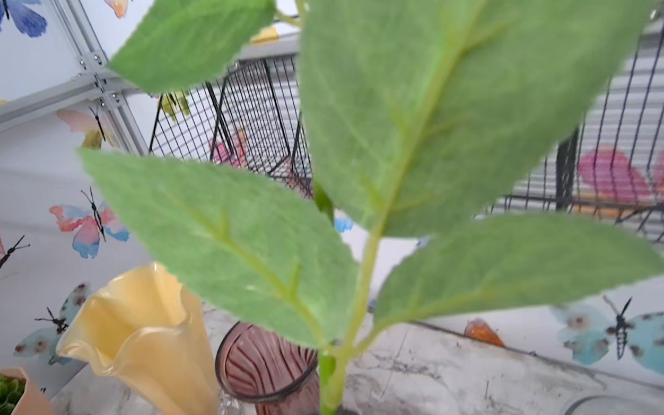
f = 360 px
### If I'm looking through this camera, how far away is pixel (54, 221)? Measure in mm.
Roughly 616 mm from the viewpoint.

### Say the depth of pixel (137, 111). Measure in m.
0.671 m.

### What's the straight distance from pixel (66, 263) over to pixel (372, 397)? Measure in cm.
Around 58.7 cm.

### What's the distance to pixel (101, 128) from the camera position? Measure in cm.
Depth: 67.0 cm.

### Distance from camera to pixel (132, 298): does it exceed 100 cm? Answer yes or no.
No.

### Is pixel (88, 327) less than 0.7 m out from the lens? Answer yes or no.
Yes.

